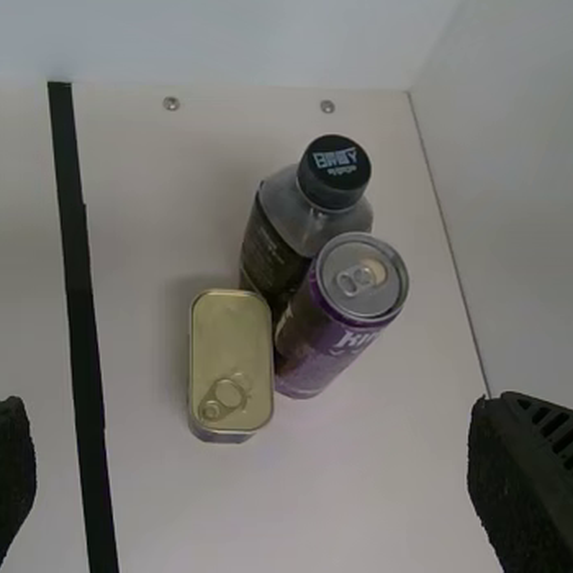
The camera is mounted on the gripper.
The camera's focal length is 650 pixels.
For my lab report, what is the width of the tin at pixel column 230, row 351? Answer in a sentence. In reality, the tin at pixel column 230, row 351 is 2.2 in wide.
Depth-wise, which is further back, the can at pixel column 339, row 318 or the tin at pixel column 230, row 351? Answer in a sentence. Between the can at pixel column 339, row 318 and the tin at pixel column 230, row 351, the greater distance from the camera belongs to the tin.
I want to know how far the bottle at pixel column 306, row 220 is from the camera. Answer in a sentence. The range from the camera to the bottle at pixel column 306, row 220 is 14.9 in.
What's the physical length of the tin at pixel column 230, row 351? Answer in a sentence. At full length, the tin at pixel column 230, row 351 measures close to 3.9 in.
